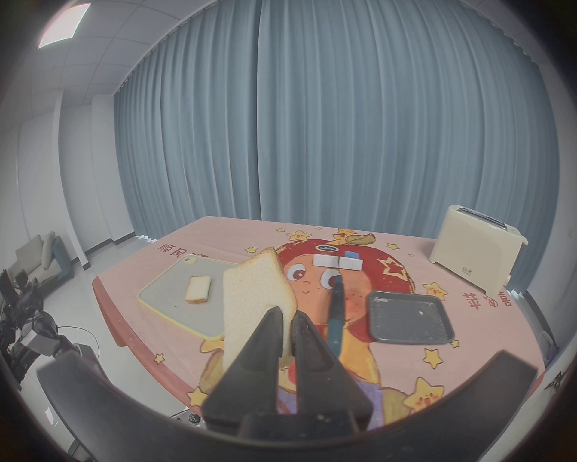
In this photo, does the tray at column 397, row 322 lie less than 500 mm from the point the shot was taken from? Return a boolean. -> True
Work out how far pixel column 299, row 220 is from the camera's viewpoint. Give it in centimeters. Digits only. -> 116.6
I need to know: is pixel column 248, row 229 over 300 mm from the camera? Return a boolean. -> True
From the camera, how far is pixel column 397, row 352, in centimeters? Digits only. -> 16.2
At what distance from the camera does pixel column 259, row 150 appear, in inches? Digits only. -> 38.7
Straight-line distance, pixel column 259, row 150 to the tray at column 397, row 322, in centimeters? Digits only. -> 111.4
